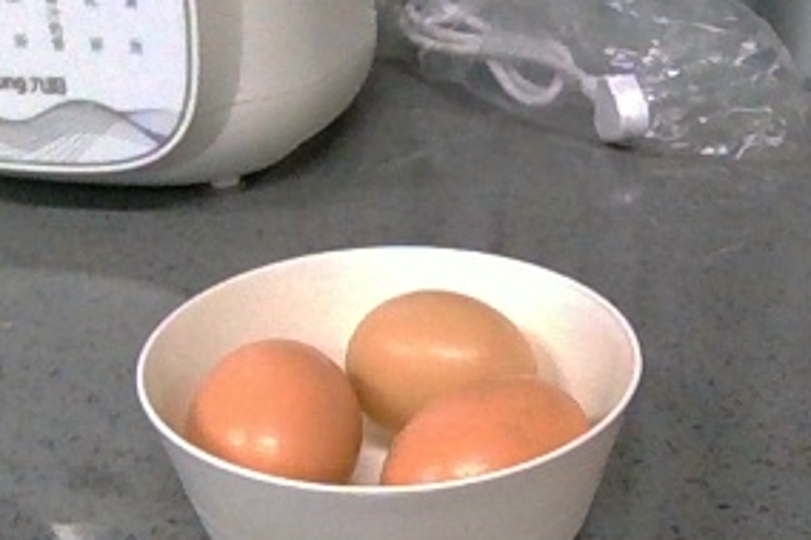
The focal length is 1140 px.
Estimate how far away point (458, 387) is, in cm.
28.0
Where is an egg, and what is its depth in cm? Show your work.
Pixel: (275, 410)
Endpoints: (200, 386), (360, 427)
Size in pixels = sqrt((360 - 200)^2 + (427 - 386)^2) = 165 px
Actual size ≈ 3.9 cm
Depth = focal length * actual size / size in pixels = 1140 * 3.9 / 165 = 26.9 cm
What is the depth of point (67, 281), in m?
0.41
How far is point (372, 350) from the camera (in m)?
0.29
